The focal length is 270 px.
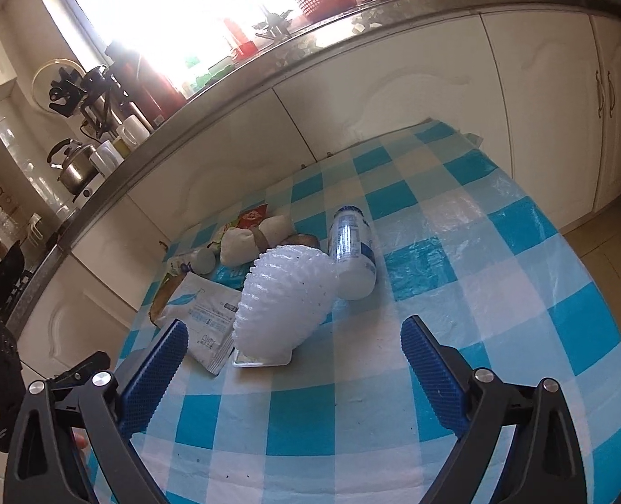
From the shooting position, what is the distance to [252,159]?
468mm

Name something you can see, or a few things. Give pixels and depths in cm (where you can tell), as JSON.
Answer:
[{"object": "foam fruit net", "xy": [282, 302]}, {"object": "small plastic bottle", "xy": [352, 249], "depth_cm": 22.1}]

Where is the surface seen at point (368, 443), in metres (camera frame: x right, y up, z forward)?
(0.039, -0.124, 0.140)

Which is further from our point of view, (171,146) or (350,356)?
(171,146)

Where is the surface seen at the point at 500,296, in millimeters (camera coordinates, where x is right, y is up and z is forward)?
(142, -34, 164)

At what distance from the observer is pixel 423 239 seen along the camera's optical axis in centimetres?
24.0

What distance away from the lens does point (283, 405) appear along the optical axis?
0.616 feet

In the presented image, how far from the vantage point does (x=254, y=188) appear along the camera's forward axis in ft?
1.67

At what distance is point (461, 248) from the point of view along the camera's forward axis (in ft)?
0.69

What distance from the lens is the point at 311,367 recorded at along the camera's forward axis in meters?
0.20

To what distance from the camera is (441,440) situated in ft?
0.39

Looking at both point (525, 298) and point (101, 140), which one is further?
point (101, 140)

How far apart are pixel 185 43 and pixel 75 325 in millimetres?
1074

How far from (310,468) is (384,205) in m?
0.27

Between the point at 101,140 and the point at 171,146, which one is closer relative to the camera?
the point at 171,146

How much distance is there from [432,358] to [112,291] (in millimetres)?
1016

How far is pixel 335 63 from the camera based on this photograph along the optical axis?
34.9cm

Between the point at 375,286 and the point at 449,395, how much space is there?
6.41 inches
